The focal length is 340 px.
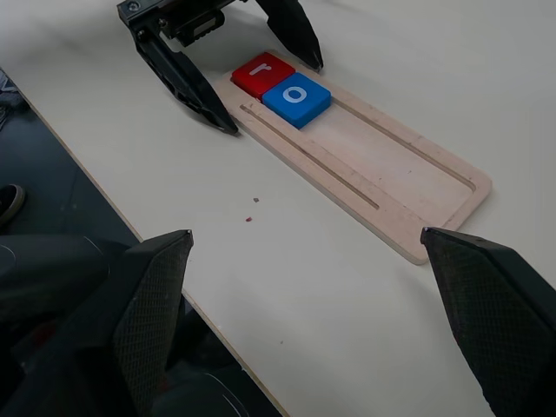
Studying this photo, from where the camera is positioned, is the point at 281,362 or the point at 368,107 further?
the point at 368,107

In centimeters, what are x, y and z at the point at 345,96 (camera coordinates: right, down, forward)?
(4.5, -6.9, 21.2)

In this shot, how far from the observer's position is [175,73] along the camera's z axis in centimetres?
19.9

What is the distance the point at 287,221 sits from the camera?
17.9 centimetres

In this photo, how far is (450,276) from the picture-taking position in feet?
0.296

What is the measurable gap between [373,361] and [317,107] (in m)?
0.142

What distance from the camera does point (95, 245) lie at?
39.5cm

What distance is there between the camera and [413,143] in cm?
18.9

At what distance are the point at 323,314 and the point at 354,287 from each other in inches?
0.74

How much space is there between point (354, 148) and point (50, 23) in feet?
0.961

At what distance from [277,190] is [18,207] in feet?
3.757

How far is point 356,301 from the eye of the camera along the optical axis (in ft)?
0.507

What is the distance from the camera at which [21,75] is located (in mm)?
266

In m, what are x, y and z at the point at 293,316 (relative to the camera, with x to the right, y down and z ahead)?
(0.009, 0.049, 0.154)

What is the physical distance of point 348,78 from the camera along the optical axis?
224mm

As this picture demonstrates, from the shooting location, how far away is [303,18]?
0.700ft

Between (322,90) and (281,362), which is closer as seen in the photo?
(281,362)

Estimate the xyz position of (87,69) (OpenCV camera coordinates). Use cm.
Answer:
(-14.3, -10.7, 26.1)

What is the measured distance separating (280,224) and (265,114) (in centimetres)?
7.4

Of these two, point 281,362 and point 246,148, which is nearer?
point 281,362

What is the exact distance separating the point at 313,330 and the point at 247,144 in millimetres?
114
